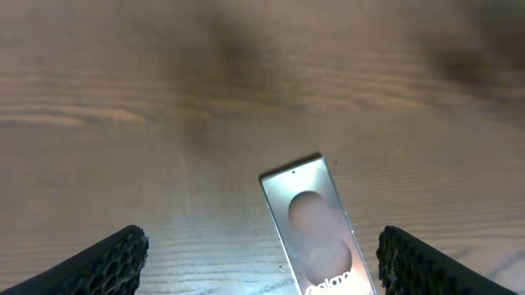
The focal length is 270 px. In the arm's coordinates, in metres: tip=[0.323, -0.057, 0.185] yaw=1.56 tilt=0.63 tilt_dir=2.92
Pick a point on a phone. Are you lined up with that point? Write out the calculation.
Phone: at (316, 225)
Going straight down, the gripper lands at: (234, 207)
Error right in the picture ≈ 0.086 m
Error up in the picture ≈ -0.019 m
Picture right, in the arm's axes = (cos(yaw), sin(yaw)) = (cos(1.56), sin(1.56)) = (0.011, 1.000)
Picture up, in the arm's axes = (-sin(yaw), cos(yaw)) = (-1.000, 0.011)
Move = error right × picture right + error up × picture up = 0.086 × (0.011, 1.000) + (-0.019) × (-1.000, 0.011) = (0.020, 0.086) m
New position = tip + move = (0.323, -0.057) + (0.020, 0.086) = (0.343, 0.029) m
Length of the move = √(0.020² + 0.086²) = 0.088 m
Lined up (within 0.02 m)? 0.088 ≥ 0.02, so no
